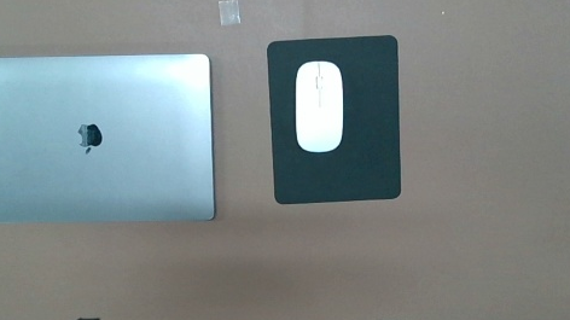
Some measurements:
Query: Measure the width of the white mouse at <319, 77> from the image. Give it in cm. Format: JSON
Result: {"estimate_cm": 5.8}
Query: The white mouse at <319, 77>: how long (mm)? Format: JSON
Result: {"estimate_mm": 114}
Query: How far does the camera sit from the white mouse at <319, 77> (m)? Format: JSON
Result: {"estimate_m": 0.588}
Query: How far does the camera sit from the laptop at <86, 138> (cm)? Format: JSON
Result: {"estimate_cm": 58.9}
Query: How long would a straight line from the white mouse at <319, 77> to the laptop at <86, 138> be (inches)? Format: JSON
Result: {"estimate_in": 11.9}
